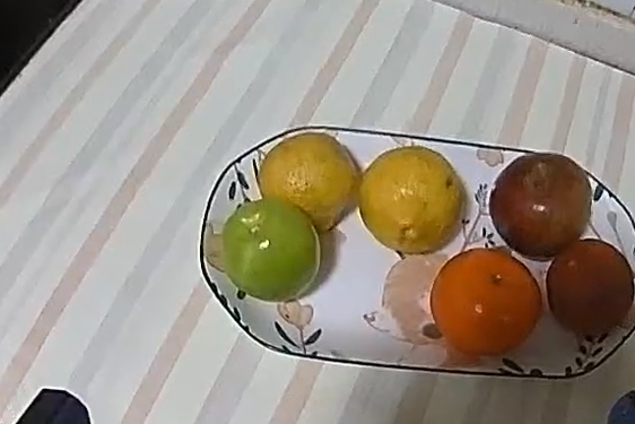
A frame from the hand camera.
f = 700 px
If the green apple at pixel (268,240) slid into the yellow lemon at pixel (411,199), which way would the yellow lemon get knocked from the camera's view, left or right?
Right.
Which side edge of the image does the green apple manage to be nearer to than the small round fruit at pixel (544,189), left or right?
Left.
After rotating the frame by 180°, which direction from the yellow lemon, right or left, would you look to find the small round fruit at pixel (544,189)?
Left.
